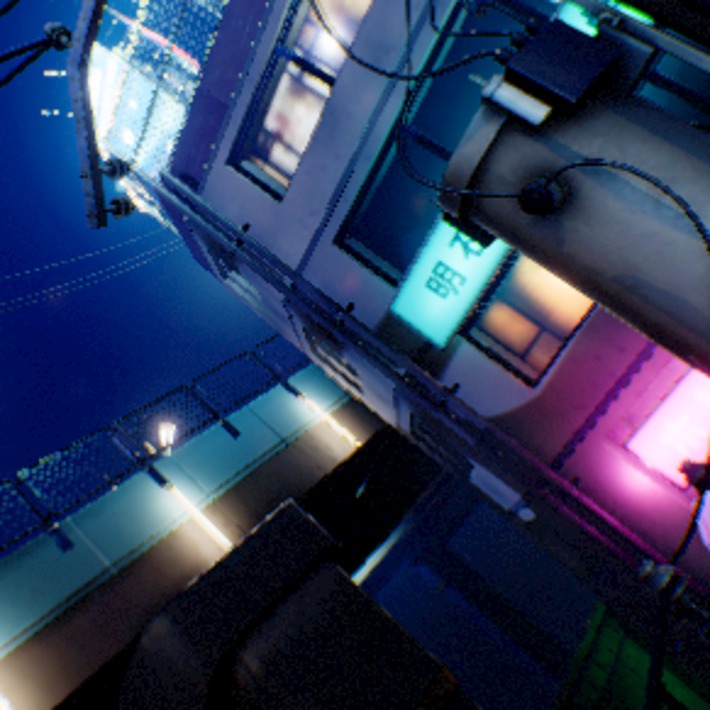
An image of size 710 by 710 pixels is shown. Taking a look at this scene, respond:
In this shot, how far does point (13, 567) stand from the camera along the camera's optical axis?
1369 centimetres

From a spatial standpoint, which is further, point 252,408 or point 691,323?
point 252,408

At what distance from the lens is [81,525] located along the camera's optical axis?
14.9 meters

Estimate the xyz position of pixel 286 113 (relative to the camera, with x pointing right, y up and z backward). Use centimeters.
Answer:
(-146, 505, -1564)

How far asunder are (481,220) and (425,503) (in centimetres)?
3096

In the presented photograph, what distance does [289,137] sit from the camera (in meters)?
15.8

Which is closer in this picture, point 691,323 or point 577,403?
point 691,323

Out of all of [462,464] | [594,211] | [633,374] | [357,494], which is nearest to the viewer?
[594,211]

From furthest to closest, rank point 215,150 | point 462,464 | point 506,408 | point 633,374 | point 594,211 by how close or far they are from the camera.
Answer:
point 462,464 → point 215,150 → point 506,408 → point 633,374 → point 594,211

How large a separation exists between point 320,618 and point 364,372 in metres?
4.71

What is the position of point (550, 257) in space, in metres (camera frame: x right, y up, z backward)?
(0.77, 0.42, -3.27)

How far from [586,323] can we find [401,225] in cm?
393

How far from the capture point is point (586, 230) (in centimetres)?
307

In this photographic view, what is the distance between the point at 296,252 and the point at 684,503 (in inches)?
320

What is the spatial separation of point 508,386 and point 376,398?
4.10m

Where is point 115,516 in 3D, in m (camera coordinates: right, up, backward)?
(-4.76, -3.08, -15.41)

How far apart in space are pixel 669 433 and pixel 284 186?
8.51 m

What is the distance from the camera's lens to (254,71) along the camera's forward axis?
14.9 meters

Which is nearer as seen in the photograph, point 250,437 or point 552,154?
point 552,154

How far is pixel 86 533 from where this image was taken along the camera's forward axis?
14.8m

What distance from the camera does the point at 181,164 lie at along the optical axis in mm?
16708

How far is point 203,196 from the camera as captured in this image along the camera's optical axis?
1666 centimetres

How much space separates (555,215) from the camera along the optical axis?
311cm
